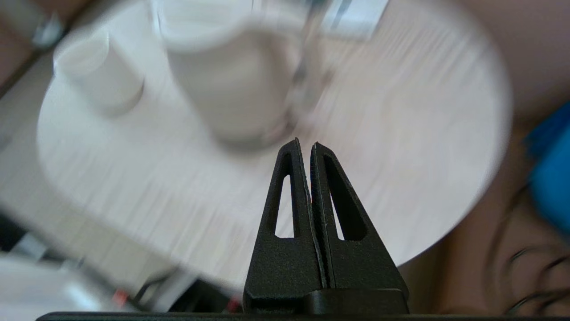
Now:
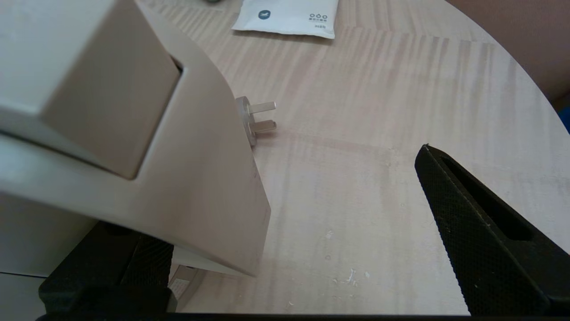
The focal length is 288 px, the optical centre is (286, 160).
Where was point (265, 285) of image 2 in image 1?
[327, 146]
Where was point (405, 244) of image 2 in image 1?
[403, 138]
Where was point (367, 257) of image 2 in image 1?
[380, 141]
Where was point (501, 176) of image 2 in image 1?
[467, 110]
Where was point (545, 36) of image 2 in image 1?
out of view
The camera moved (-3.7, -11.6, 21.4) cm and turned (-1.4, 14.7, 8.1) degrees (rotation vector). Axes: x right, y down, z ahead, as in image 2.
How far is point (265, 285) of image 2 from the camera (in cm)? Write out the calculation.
Same point in image 1: (327, 146)
Lens distortion: small
With the camera's turn undone = (327, 146) rotated by (1.4, -14.7, -8.1) degrees = (250, 139)
Disparity in y = 139 - 285 = -146 px
Pixels from centre = 139 - 160 = -21 px
Depth = (focal length · move down - pixels from centre · move ahead) / disparity = (288 · (-11.6) - (-21) · 21.4) / (-146) = (-3340.8 - (-449.4)) / (-146) = -2891.4 / (-146) = 19.8 cm
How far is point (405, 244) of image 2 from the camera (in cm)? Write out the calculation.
Same point in image 1: (403, 138)
Lens distortion: small
With the camera's turn undone = (403, 138) rotated by (1.4, -14.7, -8.1) degrees = (319, 122)
Disparity in y = 122 - 244 = -122 px
Pixels from centre = 122 - 160 = -38 px
Depth = (focal length · move down - pixels from centre · move ahead) / disparity = (288 · (-11.6) - (-38) · 21.4) / (-122) = (-3340.8 - (-813.2)) / (-122) = -2527.6 / (-122) = 20.7 cm
